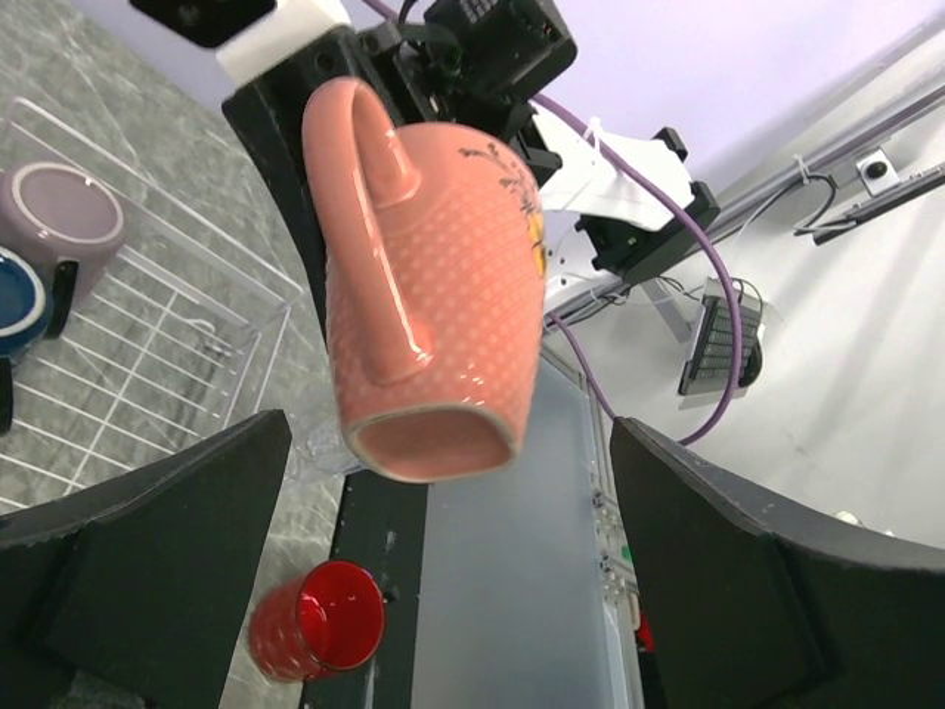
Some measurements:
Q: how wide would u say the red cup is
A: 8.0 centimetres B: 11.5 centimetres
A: B
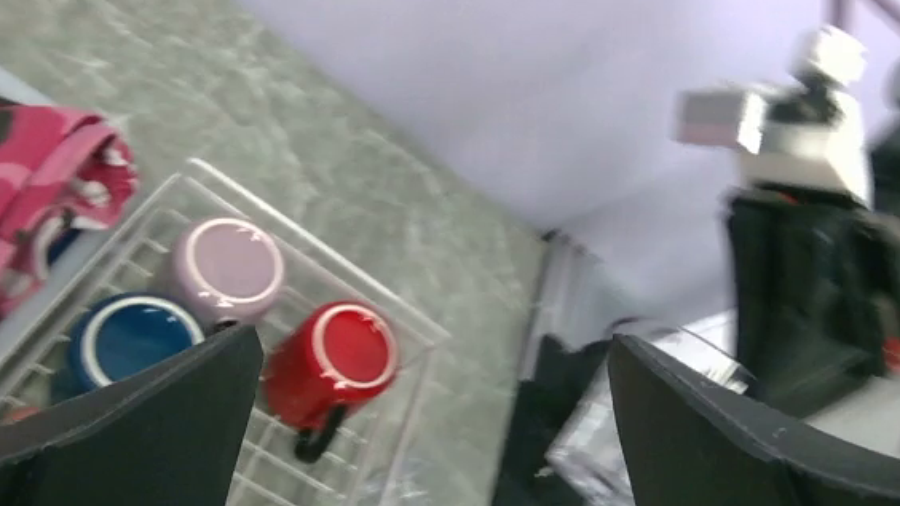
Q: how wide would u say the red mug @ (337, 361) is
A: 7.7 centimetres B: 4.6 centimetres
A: A
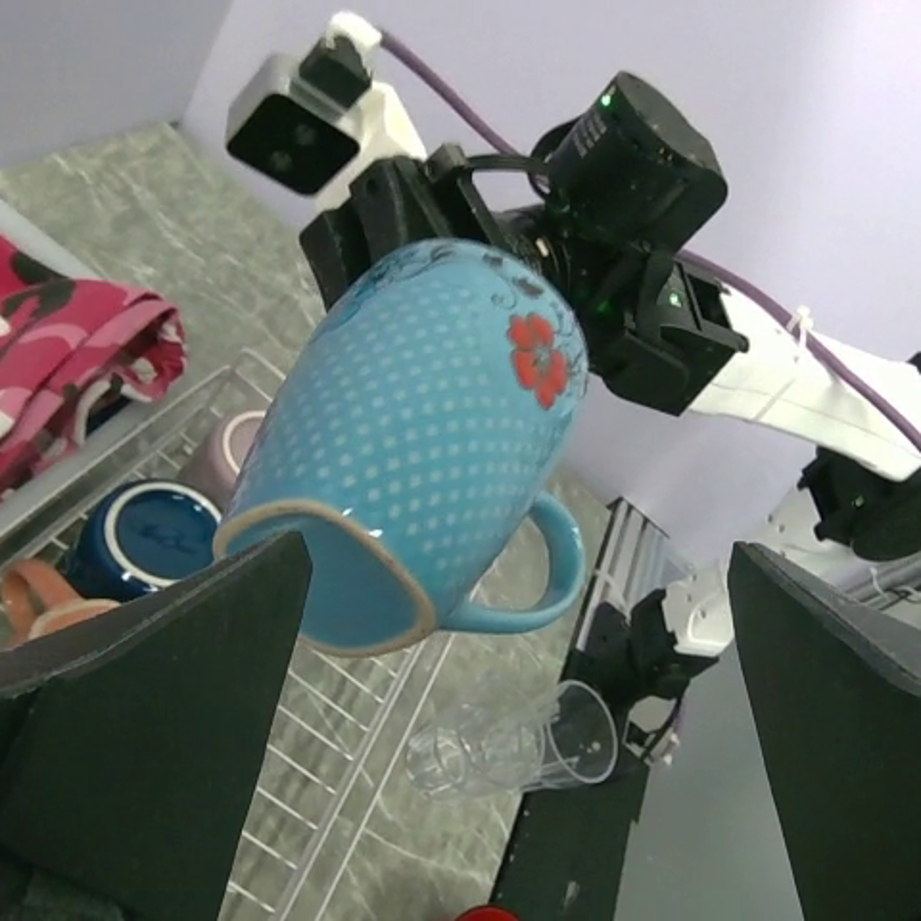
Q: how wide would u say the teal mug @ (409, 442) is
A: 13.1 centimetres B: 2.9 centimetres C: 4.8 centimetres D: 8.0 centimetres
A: D
